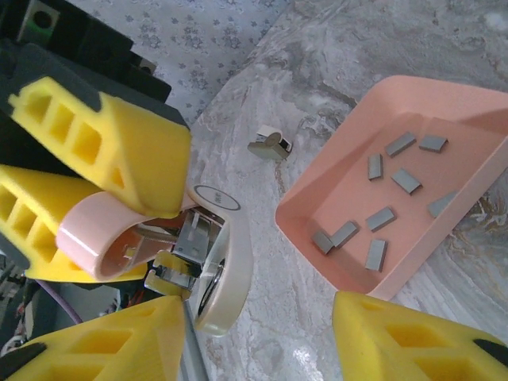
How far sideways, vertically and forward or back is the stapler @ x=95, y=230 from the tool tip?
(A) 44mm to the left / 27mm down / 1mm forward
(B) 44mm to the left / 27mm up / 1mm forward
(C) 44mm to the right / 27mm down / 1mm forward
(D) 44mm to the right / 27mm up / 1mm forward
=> (B) 44mm to the left / 27mm up / 1mm forward
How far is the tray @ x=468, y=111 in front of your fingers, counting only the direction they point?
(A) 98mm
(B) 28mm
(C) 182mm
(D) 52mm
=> (C) 182mm
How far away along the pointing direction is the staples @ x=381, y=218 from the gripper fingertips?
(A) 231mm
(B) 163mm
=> (B) 163mm
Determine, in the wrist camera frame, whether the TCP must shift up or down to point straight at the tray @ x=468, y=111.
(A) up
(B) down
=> (A) up
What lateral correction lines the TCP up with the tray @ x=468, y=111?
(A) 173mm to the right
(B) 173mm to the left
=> (A) 173mm to the right
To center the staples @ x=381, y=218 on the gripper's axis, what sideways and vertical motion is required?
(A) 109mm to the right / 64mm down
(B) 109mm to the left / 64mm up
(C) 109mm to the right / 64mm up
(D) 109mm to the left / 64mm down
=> (A) 109mm to the right / 64mm down
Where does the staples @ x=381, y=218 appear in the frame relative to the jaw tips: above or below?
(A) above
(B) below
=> (A) above
